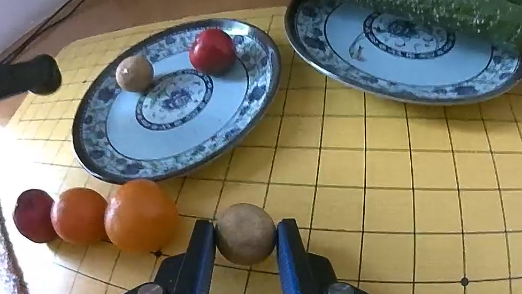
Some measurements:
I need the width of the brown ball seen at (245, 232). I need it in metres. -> 0.021 metres
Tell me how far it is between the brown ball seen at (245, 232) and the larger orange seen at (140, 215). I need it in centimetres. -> 5.4 centimetres
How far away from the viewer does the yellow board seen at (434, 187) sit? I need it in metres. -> 0.137 metres
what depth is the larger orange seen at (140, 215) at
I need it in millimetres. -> 137 millimetres
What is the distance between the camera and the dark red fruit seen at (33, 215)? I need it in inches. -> 6.1 inches
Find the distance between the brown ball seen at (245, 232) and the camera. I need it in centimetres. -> 10.9 centimetres
